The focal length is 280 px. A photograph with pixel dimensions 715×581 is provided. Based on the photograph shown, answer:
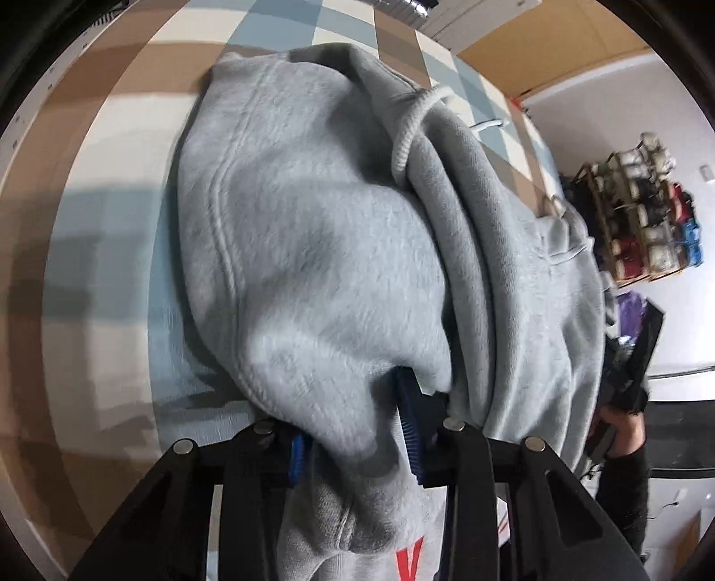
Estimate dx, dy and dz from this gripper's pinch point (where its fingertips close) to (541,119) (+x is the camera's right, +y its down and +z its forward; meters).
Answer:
(1.328, -1.390, 1.179)

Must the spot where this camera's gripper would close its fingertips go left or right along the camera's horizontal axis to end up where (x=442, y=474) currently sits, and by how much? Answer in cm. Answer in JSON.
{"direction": "right", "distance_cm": 2.5}

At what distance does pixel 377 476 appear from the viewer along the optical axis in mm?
90

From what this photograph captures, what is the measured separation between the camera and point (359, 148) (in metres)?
0.11

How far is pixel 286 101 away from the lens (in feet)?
0.32

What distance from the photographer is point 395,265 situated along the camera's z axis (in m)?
0.10

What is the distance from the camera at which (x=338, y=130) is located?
10.8 centimetres

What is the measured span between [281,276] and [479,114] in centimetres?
30.4

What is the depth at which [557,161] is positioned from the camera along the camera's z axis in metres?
1.28

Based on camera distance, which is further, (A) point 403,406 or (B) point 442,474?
(A) point 403,406

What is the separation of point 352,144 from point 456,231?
0.199ft

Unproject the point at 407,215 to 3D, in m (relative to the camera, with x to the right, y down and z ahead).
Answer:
(0.020, -0.035, 0.101)

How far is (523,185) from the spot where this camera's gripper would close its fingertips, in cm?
29.8

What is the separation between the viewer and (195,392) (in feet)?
0.32

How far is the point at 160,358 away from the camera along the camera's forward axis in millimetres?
91

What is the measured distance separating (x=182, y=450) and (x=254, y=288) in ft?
0.19

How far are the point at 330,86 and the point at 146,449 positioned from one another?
7.48 inches

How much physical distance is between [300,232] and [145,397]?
92 mm

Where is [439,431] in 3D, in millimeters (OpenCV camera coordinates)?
(25, 37, 76)

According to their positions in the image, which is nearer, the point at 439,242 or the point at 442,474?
the point at 442,474

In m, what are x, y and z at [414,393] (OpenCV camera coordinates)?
(0.020, 0.030, 0.095)

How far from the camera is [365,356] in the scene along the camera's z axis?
0.10 m

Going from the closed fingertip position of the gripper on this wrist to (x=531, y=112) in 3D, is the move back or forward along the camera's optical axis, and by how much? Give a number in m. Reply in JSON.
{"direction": "forward", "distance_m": 1.238}

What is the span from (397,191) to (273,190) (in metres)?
0.05
